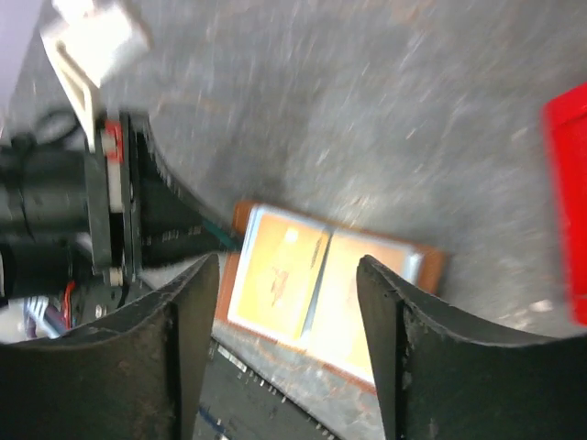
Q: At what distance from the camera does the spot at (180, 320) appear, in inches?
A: about 3.9 inches
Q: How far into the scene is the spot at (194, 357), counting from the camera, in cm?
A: about 11.4 centimeters
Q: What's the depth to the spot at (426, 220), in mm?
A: about 245 millimeters
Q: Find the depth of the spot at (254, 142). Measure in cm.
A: about 31.0 centimeters
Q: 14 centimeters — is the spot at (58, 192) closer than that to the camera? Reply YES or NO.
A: NO
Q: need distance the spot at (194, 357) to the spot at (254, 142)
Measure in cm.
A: about 22.5 centimeters
